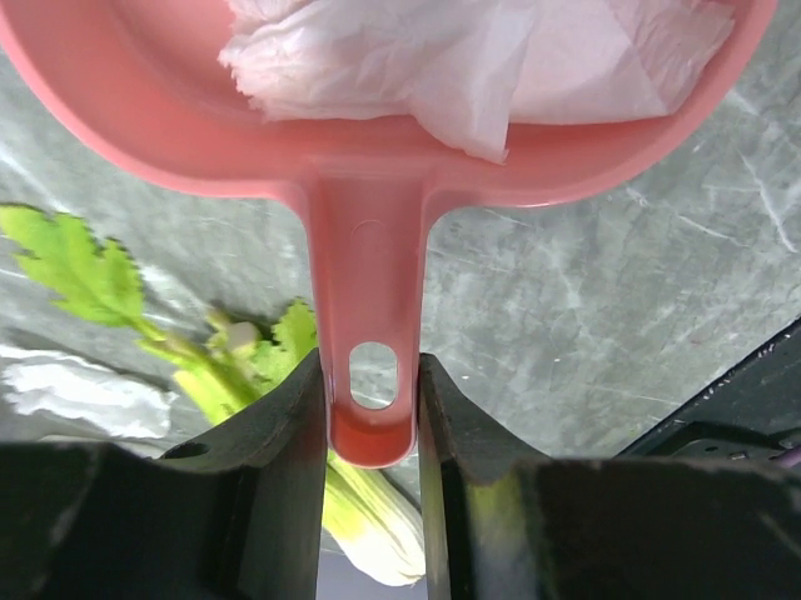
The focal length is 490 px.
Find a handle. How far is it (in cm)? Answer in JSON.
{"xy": [366, 230], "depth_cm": 10.7}
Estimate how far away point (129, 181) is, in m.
0.16
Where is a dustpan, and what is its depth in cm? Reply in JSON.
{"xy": [127, 71], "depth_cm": 11.1}
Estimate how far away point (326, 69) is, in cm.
10.8
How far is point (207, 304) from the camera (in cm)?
20.8
